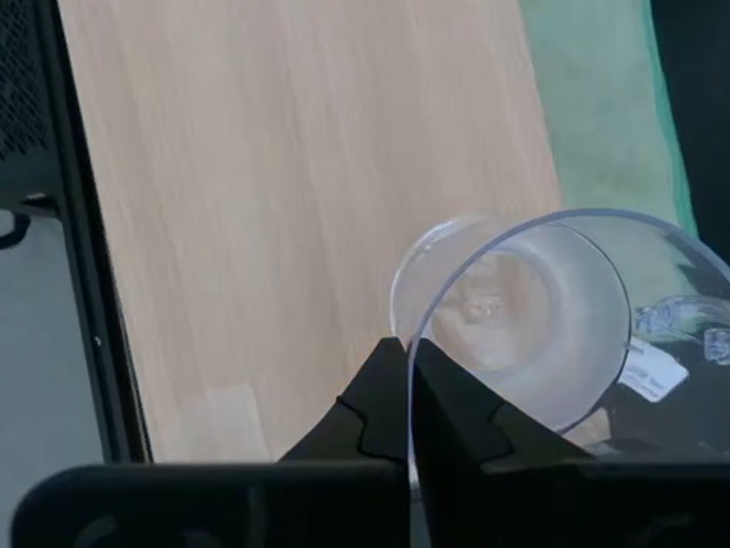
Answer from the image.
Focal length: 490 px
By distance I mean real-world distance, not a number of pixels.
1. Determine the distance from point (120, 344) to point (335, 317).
The Euclidean distance from point (120, 344) to point (335, 317) measures 21.9 cm.
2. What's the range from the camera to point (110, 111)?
Measured from the camera, point (110, 111) is 21.3 cm away.
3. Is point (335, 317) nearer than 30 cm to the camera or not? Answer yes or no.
yes
